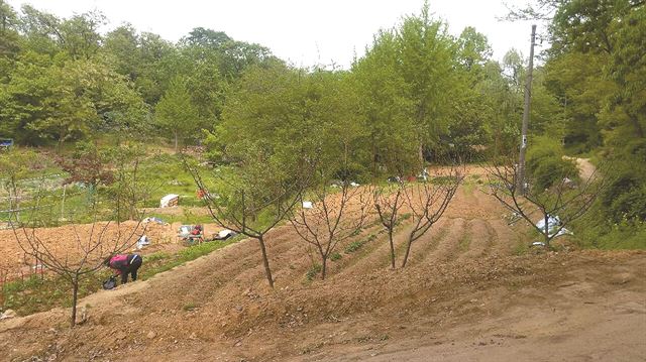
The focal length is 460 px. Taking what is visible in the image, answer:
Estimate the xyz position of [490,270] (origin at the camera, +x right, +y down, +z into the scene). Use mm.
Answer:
(2638, 1418, 7309)

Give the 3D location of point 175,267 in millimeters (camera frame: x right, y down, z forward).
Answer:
(-3532, 2073, 11055)

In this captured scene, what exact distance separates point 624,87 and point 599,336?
313 inches

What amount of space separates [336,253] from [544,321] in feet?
19.3

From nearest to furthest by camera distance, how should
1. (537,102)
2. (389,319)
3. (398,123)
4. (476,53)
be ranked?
1. (389,319)
2. (398,123)
3. (537,102)
4. (476,53)

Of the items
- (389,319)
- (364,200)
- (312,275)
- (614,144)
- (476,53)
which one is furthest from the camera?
(476,53)

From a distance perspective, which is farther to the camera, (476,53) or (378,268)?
(476,53)

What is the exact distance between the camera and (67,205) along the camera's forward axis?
21.0 m

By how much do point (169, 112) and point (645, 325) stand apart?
1527 inches

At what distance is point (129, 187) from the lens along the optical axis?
17141 mm

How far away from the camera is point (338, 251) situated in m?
11.1

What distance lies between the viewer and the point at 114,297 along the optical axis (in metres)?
8.92

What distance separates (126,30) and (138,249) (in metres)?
47.9

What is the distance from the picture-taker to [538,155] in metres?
18.4

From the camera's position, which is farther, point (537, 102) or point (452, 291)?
point (537, 102)

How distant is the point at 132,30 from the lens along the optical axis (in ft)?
177

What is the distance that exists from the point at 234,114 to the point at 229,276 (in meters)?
16.8

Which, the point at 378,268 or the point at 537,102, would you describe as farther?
the point at 537,102

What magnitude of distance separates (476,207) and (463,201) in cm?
115

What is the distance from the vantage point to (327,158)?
20.9 m

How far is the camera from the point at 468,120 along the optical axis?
112 feet

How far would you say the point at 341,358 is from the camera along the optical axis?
209 inches

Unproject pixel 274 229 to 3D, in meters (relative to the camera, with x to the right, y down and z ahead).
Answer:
(-1.50, 1.49, 14.23)
